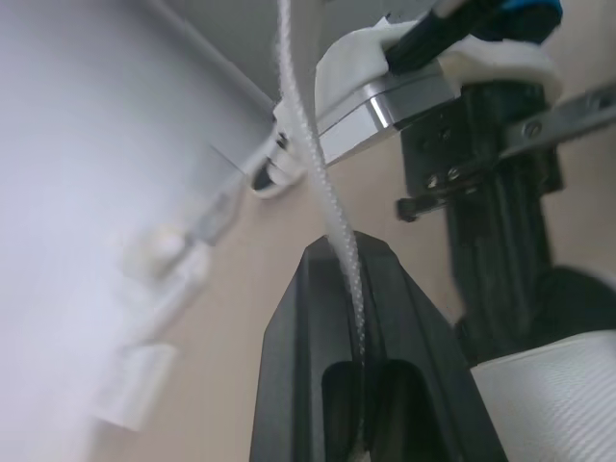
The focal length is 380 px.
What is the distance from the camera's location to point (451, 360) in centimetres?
6.0

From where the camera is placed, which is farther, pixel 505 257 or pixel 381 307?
pixel 505 257

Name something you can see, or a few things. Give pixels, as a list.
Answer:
- thin white strap (318, 173)

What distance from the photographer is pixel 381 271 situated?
0.231ft

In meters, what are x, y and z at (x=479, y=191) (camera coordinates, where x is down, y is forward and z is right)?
(-0.014, 0.136, 0.061)

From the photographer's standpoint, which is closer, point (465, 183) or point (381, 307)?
point (381, 307)

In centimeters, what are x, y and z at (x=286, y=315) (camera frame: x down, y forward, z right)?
(1.5, 6.6, -0.4)

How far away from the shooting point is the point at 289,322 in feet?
0.21

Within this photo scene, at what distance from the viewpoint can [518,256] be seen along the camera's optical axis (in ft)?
0.42

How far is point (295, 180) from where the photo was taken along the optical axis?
0.51 metres

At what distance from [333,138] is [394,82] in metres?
0.03

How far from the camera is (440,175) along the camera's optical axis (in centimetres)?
14.0

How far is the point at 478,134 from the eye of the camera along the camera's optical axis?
127 millimetres

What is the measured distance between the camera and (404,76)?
113 mm

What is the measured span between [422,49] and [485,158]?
43 mm

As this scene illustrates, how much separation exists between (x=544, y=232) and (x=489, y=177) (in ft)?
0.09

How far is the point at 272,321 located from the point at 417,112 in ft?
0.27
